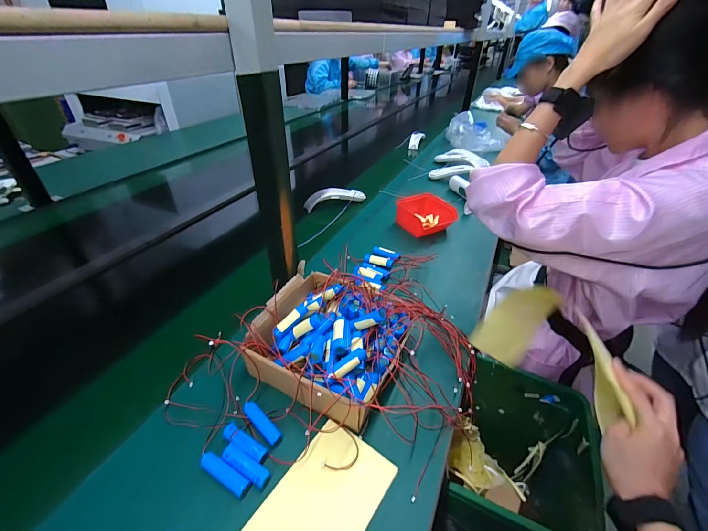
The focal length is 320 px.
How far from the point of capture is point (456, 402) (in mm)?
481

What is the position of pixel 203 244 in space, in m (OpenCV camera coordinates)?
(-0.863, -0.119, 1.821)

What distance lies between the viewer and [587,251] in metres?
0.516

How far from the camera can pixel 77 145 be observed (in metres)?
1.752

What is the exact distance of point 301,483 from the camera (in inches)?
15.07

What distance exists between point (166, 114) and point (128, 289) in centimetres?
93.0

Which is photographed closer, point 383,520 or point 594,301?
point 383,520

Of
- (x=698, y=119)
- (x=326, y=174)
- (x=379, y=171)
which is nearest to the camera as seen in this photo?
(x=698, y=119)

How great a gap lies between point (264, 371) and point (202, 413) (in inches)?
3.84

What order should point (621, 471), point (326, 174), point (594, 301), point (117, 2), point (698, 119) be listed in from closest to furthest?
point (621, 471), point (698, 119), point (594, 301), point (117, 2), point (326, 174)

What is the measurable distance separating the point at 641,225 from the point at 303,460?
0.559m

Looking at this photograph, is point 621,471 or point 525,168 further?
point 525,168

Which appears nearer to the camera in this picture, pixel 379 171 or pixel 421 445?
pixel 421 445

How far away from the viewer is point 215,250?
1884 millimetres

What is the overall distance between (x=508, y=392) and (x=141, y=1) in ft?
6.514

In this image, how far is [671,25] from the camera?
0.449m

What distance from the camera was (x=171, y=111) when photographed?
1649mm

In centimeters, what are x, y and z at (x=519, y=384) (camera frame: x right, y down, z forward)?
(40.2, 28.8, 77.2)

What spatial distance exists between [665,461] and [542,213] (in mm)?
342

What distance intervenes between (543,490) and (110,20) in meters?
1.073

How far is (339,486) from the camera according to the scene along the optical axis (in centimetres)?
38.5

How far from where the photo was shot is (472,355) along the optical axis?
54.6cm

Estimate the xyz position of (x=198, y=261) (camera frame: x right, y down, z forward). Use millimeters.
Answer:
(-911, -21, 1859)
